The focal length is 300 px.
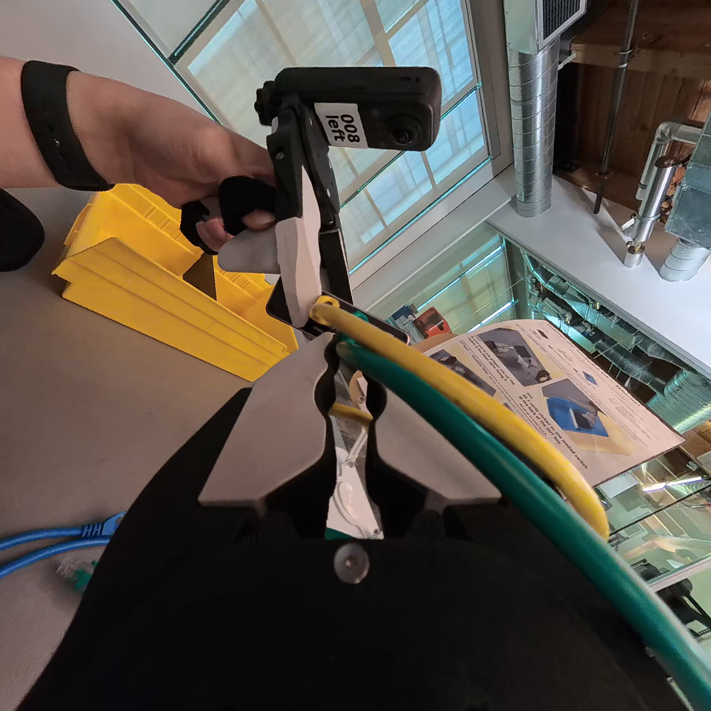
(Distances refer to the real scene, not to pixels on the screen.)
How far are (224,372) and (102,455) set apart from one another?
0.726 ft

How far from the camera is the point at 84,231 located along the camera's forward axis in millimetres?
328

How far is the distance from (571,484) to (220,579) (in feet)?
0.23

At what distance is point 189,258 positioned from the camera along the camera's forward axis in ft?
1.68

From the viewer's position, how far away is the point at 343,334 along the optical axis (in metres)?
0.12

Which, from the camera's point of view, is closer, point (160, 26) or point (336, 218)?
point (336, 218)

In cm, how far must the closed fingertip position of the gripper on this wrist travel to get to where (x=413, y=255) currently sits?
368.2

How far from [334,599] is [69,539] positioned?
271 millimetres

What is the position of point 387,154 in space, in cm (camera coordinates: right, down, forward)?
(31.4, -195.1, 289.1)

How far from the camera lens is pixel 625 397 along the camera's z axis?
49.1cm

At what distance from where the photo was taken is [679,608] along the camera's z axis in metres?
3.79

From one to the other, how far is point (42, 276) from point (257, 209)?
315 millimetres

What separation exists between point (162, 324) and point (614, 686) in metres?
0.45

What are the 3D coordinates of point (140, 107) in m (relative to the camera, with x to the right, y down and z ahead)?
(-0.130, -0.150, 0.180)

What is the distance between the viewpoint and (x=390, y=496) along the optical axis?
2.78 inches

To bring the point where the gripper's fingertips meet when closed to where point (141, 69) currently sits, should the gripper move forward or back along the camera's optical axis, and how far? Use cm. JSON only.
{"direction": "forward", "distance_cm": 172.8}

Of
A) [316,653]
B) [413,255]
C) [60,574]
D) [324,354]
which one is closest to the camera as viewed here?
[316,653]

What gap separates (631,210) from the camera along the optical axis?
2.67 metres

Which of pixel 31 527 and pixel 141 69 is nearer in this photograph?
pixel 31 527

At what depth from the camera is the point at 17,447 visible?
21.7cm

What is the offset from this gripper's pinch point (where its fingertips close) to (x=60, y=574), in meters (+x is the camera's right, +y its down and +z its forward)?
(-0.192, 0.150, 0.051)

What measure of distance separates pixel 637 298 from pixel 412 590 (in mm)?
3254

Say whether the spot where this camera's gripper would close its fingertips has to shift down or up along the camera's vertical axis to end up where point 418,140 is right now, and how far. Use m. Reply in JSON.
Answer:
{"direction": "up", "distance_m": 0.139}

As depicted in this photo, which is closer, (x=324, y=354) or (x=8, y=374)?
(x=324, y=354)

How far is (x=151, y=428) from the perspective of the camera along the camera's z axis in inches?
12.28

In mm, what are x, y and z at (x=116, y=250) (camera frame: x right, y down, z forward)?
(-236, -103, 295)

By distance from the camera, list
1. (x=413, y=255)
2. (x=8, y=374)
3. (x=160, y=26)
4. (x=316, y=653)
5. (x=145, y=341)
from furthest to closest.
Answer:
(x=413, y=255), (x=160, y=26), (x=145, y=341), (x=8, y=374), (x=316, y=653)
